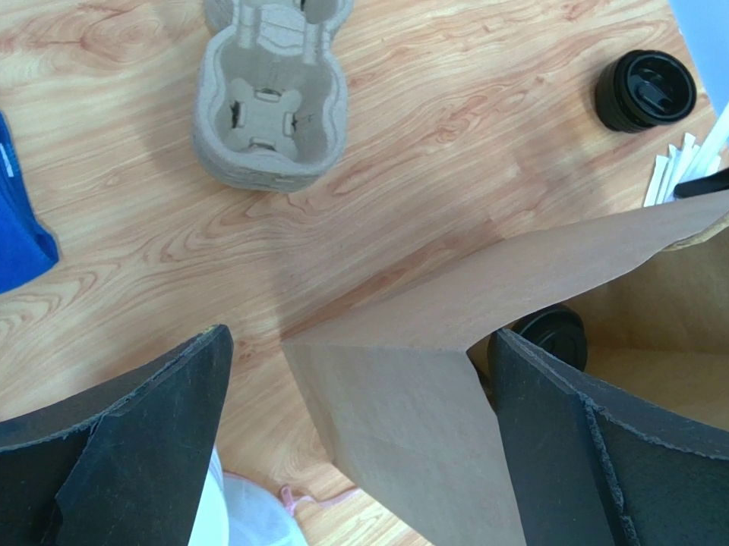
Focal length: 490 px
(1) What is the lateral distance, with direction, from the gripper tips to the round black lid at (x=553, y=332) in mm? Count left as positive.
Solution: -144
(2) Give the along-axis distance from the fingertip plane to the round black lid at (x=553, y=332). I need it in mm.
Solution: 125
